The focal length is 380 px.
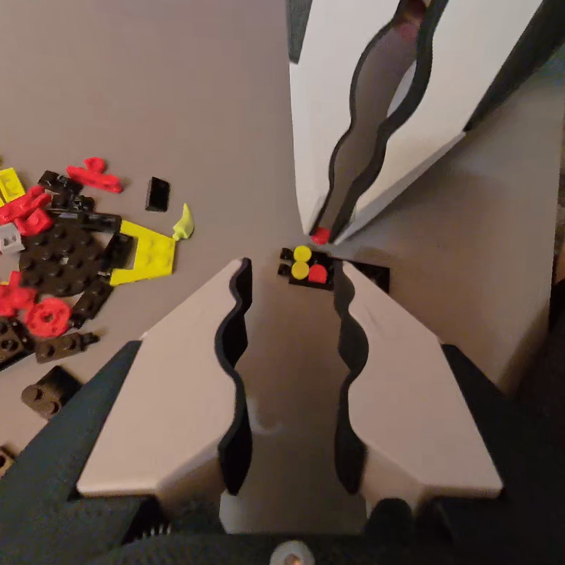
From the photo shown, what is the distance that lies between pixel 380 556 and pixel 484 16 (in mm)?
139

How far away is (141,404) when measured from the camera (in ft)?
0.26

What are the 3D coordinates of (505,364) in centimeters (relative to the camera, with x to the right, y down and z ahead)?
(10.8, 4.0, 17.6)

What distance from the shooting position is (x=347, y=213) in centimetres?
15.0

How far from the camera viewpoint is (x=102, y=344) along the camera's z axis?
0.16 metres

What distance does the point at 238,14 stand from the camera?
9.56 inches

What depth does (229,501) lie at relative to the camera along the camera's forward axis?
14.1 cm

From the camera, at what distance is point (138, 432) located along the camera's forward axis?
7.2cm

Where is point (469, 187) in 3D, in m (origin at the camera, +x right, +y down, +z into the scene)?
(0.107, -0.052, 0.216)

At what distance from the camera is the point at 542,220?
8.40 inches

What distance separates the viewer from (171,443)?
0.07m

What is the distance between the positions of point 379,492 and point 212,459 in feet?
0.10

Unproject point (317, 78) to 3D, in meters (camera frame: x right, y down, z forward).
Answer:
(0.011, -0.065, 0.127)

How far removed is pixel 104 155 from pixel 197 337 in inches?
5.43

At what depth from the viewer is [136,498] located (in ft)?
0.20
